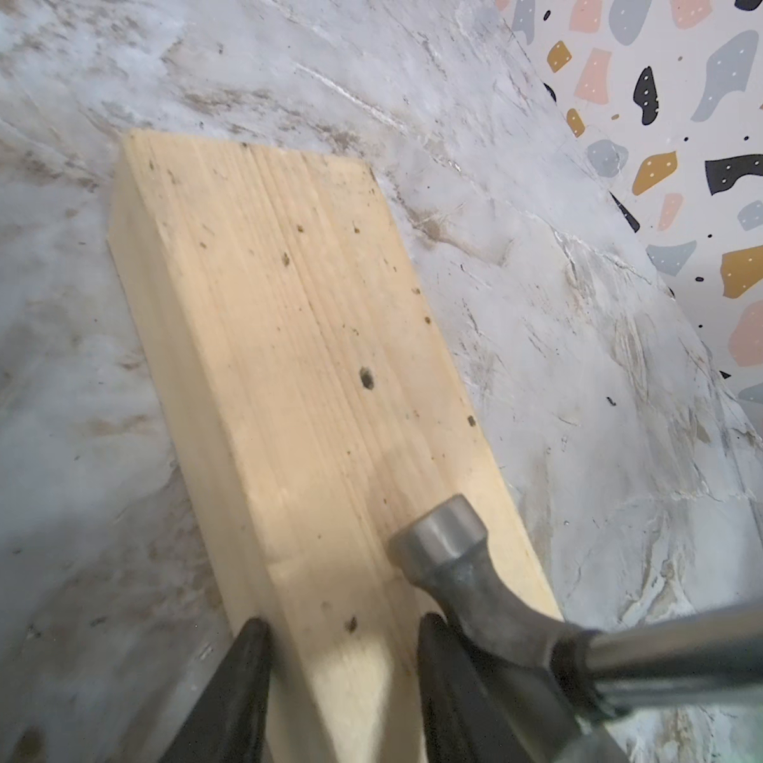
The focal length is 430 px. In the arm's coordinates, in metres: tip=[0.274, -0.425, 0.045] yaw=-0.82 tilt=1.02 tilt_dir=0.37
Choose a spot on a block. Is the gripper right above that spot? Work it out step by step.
Block: at (301, 364)
Going straight down, the gripper lands at: (343, 638)
Error right in the picture ≈ -0.016 m
Error up in the picture ≈ 0.057 m
Picture right, in the arm's axes = (cos(yaw), sin(yaw)) = (cos(-0.82), sin(-0.82)) = (0.682, -0.731)
Picture up, in the arm's axes = (-sin(yaw), cos(yaw)) = (0.731, 0.682)
Move = error right × picture right + error up × picture up = -0.016 × (0.682, -0.731) + 0.057 × (0.731, 0.682) = (0.031, 0.051) m
Goal = tip + move = (0.274, -0.425) + (0.031, 0.051) = (0.305, -0.374) m
Length of the move = √(0.031² + 0.051²) = 0.060 m
Lined up (within 0.02 m)? 0.060 ≥ 0.02, so no
